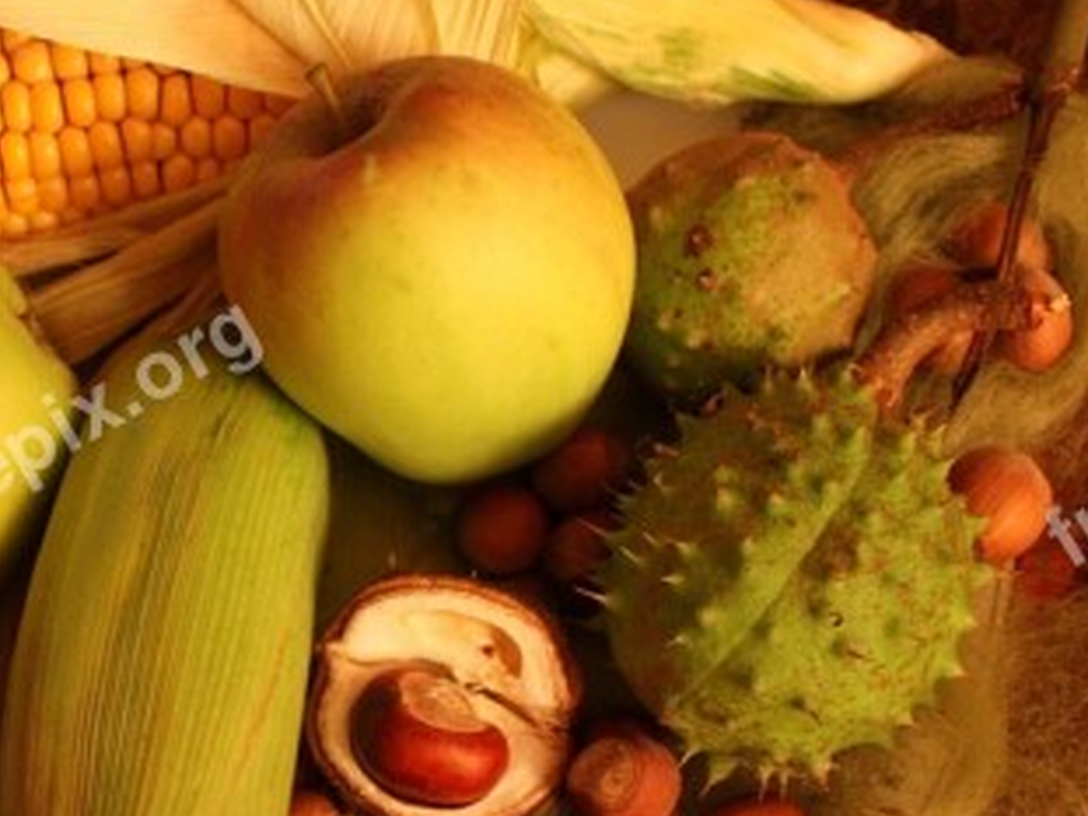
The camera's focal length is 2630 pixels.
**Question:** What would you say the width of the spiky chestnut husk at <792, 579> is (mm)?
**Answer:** 53 millimeters

